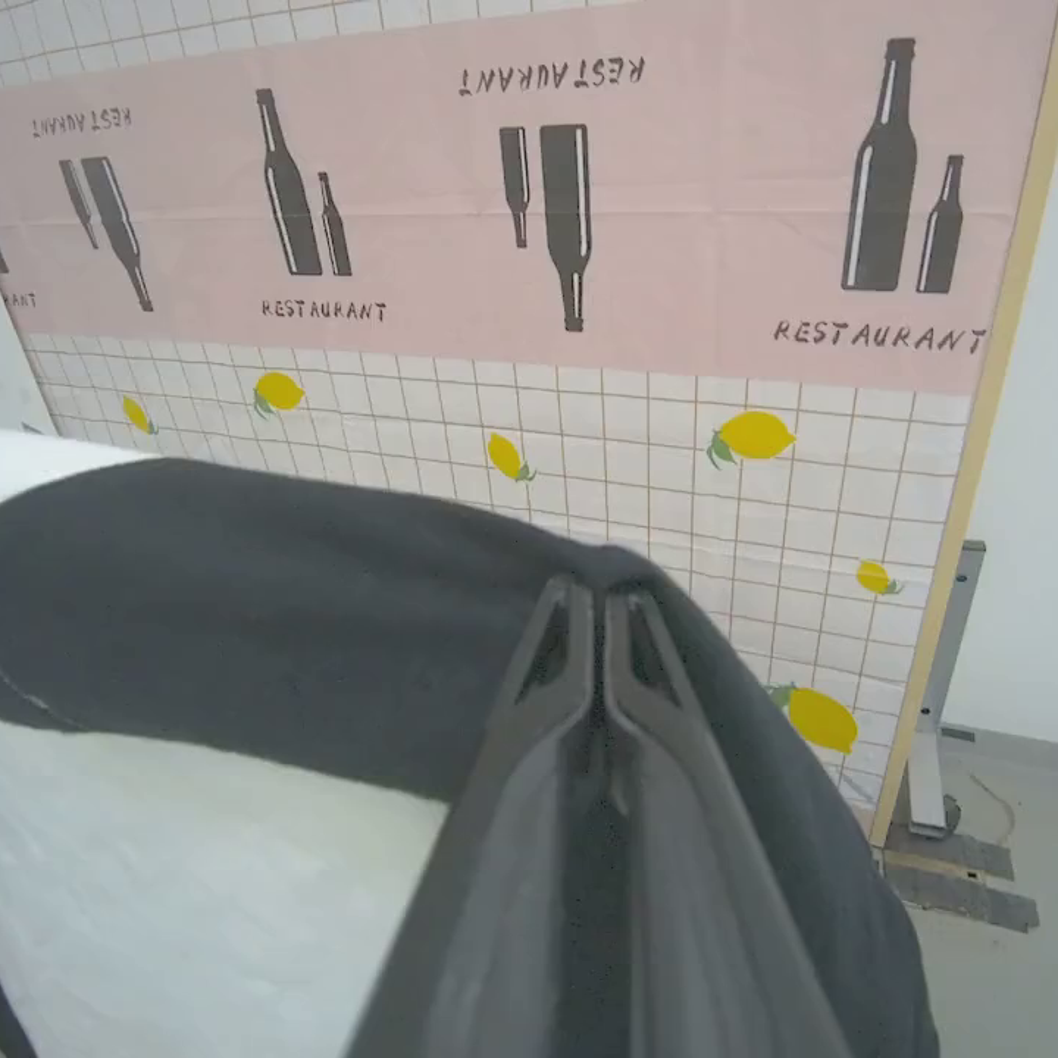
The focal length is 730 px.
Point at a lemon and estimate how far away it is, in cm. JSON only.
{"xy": [750, 438], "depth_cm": 72.6}
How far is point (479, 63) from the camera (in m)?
0.647
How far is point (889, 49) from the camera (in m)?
0.539
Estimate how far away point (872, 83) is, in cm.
55.4
